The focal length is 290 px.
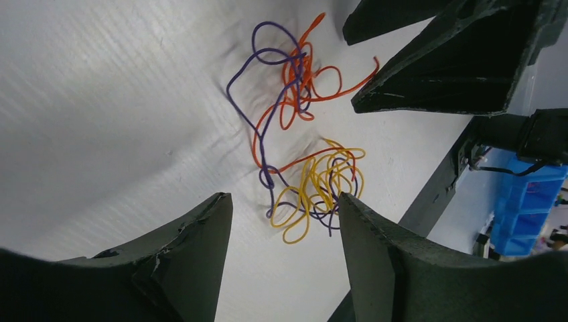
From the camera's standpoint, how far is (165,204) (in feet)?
0.59

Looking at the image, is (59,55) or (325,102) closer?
(59,55)

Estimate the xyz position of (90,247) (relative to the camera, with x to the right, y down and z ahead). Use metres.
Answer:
(-0.109, 0.050, 0.157)

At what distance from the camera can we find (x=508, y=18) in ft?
0.41

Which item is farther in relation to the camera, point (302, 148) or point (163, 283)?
point (302, 148)

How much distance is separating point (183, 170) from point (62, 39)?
0.287ft

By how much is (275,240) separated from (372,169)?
144 millimetres

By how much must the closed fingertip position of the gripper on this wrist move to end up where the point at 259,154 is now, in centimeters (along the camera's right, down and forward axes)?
(-1.8, -2.1, 6.7)

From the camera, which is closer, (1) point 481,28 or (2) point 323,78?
(1) point 481,28

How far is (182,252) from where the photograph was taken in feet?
0.26

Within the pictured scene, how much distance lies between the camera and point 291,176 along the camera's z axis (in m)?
0.24

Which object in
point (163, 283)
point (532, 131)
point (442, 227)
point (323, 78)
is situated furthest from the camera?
point (442, 227)

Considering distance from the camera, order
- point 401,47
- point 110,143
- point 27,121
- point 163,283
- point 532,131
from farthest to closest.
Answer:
point 532,131
point 401,47
point 110,143
point 27,121
point 163,283

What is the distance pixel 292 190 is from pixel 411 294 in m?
0.19

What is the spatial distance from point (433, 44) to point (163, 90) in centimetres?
14.3

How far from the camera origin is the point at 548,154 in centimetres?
43.7

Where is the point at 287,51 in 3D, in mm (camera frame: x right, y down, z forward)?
(1, -76, 205)

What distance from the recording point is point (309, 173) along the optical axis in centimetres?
25.8

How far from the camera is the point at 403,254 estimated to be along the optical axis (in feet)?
0.23

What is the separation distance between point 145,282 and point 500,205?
1.10 meters

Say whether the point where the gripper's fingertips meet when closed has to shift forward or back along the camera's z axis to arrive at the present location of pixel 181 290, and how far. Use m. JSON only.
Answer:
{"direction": "back", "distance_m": 0.070}

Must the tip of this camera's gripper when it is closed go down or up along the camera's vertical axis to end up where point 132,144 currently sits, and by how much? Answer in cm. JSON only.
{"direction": "up", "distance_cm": 2.6}

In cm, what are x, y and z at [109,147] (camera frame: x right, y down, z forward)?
(-9.3, -0.5, 15.0)

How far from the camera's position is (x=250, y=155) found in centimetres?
21.1

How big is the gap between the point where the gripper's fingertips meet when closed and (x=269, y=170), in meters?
0.08

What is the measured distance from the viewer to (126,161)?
15.7cm

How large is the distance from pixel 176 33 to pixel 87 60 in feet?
0.15
